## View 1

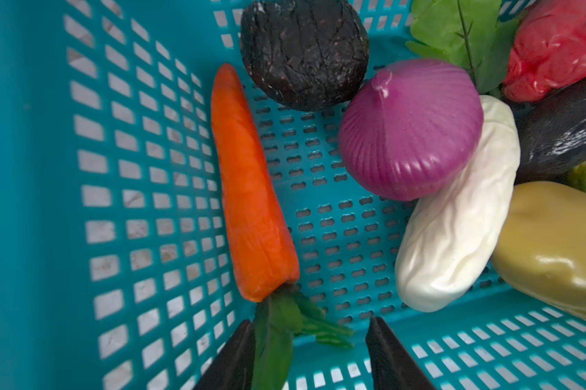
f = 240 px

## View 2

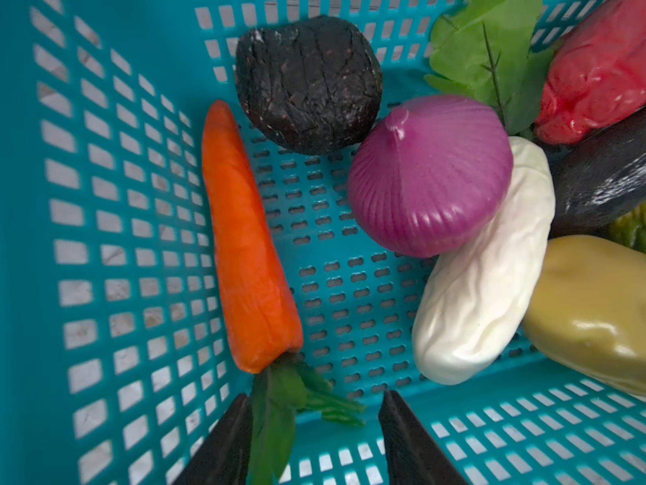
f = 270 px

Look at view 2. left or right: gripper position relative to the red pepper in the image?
left

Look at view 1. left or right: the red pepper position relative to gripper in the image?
right

